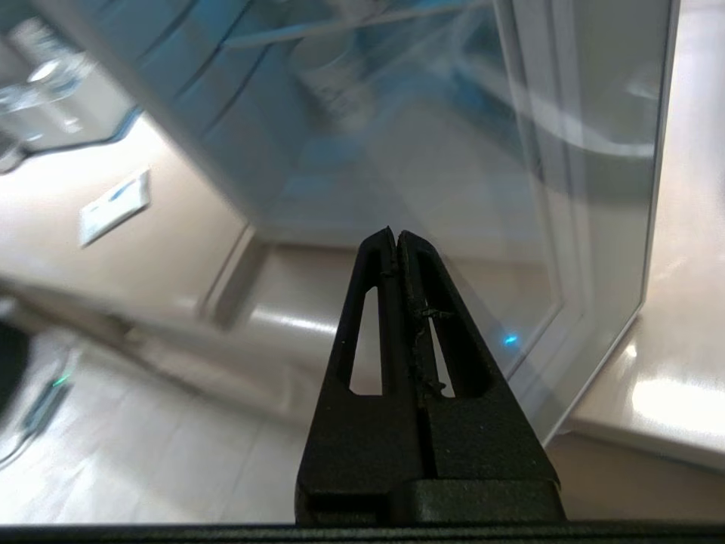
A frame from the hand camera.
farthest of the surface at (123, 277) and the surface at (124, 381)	The surface at (124, 381)
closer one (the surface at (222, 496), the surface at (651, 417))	The surface at (651, 417)
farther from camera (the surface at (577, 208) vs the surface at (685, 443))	The surface at (685, 443)
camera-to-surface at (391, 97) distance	54.0 centimeters
